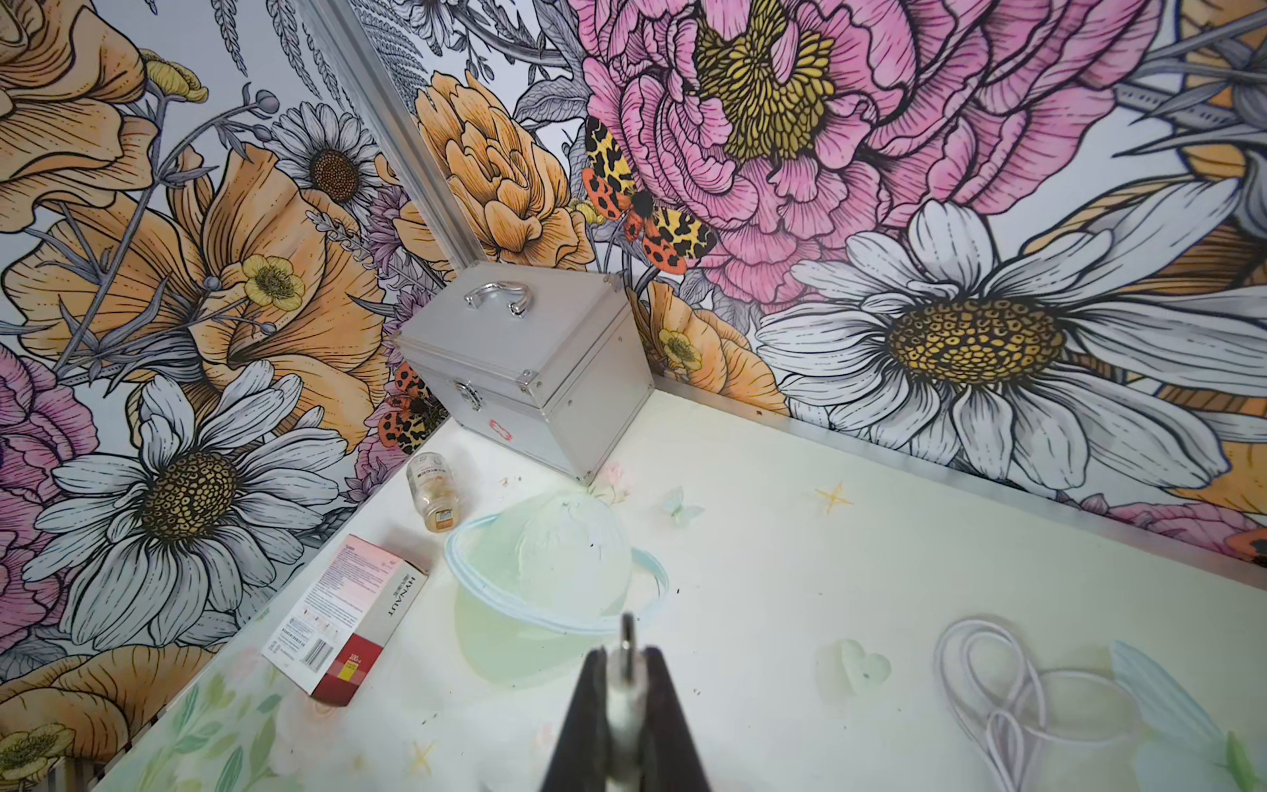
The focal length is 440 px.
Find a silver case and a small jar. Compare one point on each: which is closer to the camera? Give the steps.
Silver case: pixel (552, 367), depth ≈ 41.8 cm
Small jar: pixel (429, 474), depth ≈ 53.5 cm
Comparison: 41.8 < 53.5
Closer to the camera: silver case
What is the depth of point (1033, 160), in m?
0.241
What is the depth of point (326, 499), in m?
0.625
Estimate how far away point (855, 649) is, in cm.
34.1
